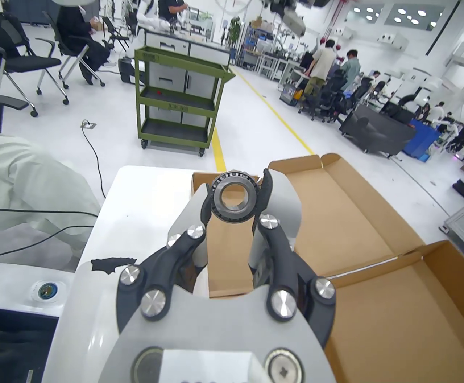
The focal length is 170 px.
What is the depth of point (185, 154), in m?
1.64
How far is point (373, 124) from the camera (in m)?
2.57
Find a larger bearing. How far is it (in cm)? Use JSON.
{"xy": [239, 213], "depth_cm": 12.4}
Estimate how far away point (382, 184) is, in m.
2.23
